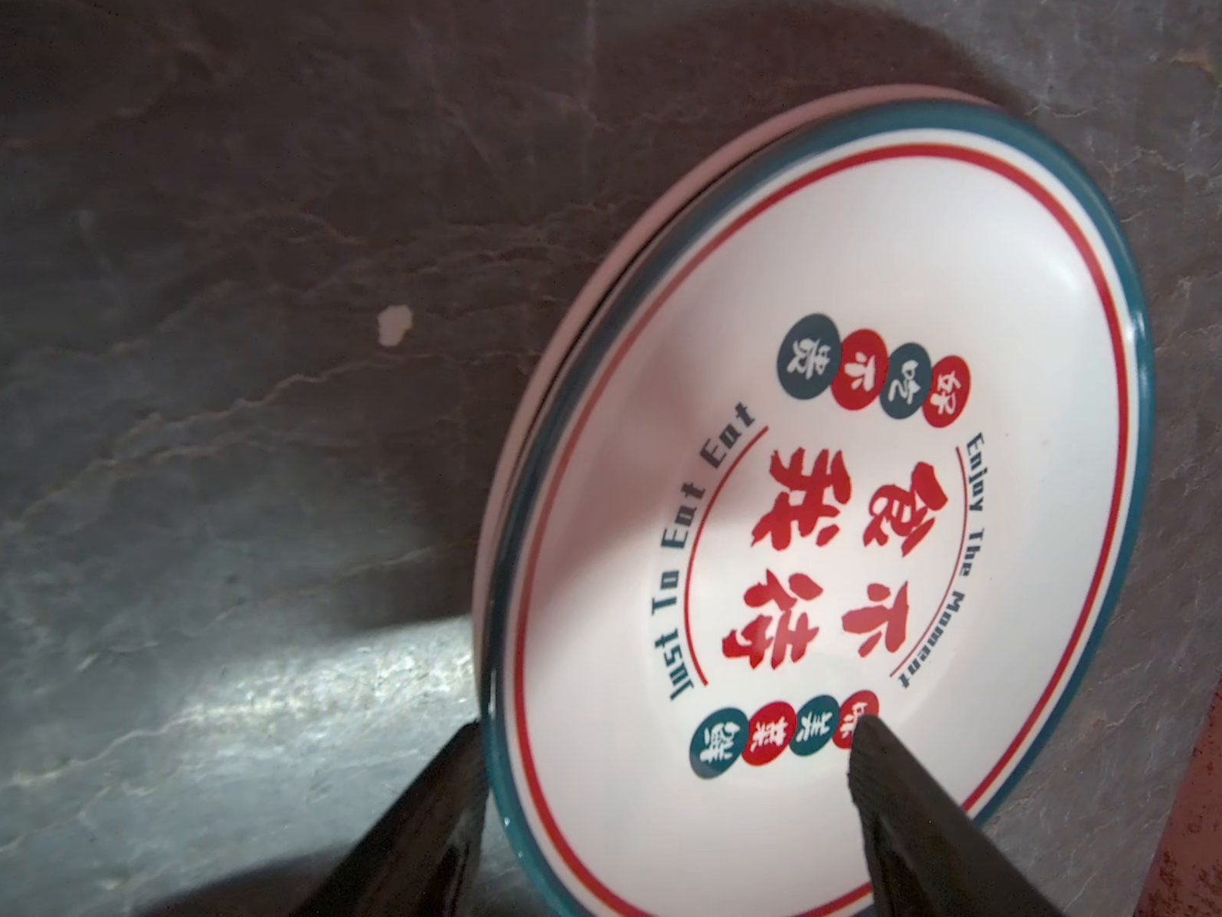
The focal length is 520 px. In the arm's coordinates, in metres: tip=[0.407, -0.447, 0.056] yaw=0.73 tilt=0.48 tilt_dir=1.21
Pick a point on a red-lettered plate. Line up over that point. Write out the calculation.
Red-lettered plate: at (817, 514)
Where the gripper would land: (623, 675)
Error right in the image ≈ 0.056 m
Error up in the image ≈ 0.025 m
Image right, in the arm's axes = (cos(yaw), sin(yaw)) = (cos(0.73), sin(0.73)) = (0.745, 0.667)
Image up, in the arm's axes = (-sin(yaw), cos(yaw)) = (-0.667, 0.745)
Move = error right × image right + error up × image up = 0.056 × (0.745, 0.667) + 0.025 × (-0.667, 0.745) = (0.025, 0.056) m
Goal = tip + move = (0.407, -0.447) + (0.025, 0.056) = (0.432, -0.391) m
Length of the move = √(0.025² + 0.056²) = 0.061 m
Lined up to begin with (within 0.02 m)? 0.061 ≥ 0.02, so no
